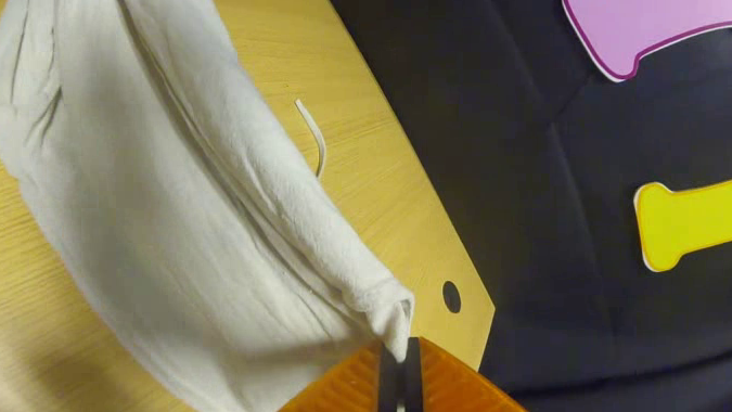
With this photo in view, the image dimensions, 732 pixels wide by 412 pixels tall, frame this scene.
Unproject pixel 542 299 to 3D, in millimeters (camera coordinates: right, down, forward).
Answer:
(320, 200, 558)

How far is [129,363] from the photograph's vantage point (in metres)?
0.15

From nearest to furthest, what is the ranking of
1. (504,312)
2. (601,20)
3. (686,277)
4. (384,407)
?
1. (384,407)
2. (601,20)
3. (686,277)
4. (504,312)

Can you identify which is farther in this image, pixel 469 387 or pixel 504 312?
pixel 504 312

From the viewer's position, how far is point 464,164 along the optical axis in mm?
535

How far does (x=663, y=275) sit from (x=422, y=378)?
0.56 metres

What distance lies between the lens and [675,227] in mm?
373

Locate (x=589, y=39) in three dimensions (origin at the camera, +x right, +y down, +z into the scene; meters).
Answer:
(0.290, -0.248, 0.337)

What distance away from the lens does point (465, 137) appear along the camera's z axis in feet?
1.69

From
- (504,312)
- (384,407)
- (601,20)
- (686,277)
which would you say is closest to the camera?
(384,407)

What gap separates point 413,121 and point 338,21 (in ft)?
0.83

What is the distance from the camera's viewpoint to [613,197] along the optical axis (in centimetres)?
41.7

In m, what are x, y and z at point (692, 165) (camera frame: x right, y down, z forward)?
(0.464, -0.060, 0.329)

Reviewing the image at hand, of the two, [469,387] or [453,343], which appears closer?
[469,387]

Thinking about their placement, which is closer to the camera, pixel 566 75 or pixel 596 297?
pixel 566 75

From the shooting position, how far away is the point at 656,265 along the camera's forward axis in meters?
0.41

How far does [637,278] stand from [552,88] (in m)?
0.38

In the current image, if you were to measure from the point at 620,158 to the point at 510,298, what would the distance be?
357mm

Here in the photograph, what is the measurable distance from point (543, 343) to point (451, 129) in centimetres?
50.0

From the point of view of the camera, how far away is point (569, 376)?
0.52 metres

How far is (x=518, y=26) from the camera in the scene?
38.2cm

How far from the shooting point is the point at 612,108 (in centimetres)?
36.6
